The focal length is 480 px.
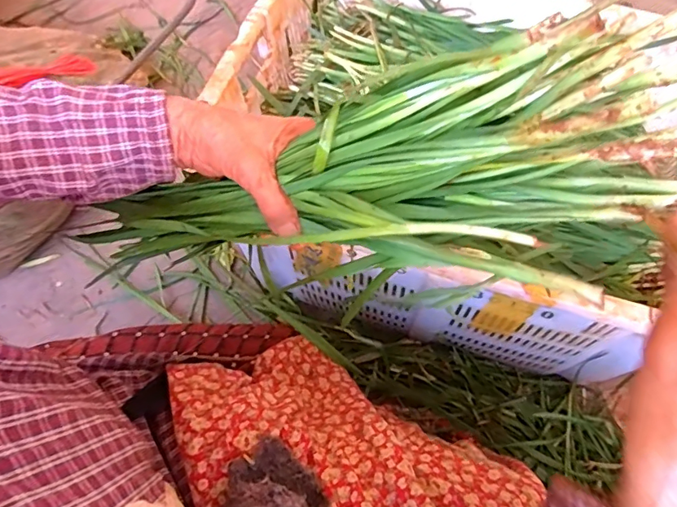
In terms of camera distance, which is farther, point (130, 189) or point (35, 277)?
point (35, 277)

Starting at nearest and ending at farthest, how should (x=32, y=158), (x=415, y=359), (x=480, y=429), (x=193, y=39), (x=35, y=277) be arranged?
(x=32, y=158), (x=480, y=429), (x=415, y=359), (x=35, y=277), (x=193, y=39)

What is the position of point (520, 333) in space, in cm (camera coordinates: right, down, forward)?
(23.4, 10.2, 59.9)

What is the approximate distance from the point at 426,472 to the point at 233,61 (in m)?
0.532

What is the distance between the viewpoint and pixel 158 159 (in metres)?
0.350

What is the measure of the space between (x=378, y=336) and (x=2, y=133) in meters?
0.605

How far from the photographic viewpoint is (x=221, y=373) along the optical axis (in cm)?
44.0

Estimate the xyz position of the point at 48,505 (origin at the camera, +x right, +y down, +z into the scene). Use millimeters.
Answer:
(-116, 102, 200)

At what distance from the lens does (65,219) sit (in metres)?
0.900

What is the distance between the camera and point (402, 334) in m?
0.798

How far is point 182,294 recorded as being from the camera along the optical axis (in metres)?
0.890

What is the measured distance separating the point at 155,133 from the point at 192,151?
0.026 metres

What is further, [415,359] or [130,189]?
[415,359]

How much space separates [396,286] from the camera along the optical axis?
598 mm

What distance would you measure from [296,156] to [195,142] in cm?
7.4

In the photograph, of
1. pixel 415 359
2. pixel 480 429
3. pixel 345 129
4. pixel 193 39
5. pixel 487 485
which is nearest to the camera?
pixel 345 129

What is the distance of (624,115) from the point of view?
18.9 centimetres

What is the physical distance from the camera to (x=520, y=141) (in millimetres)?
221

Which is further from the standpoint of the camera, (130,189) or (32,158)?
(130,189)

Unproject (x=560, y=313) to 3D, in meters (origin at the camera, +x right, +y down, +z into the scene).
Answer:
(0.252, 0.068, 0.526)

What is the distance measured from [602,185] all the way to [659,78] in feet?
0.198

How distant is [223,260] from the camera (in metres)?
0.918

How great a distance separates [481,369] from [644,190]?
1.849ft
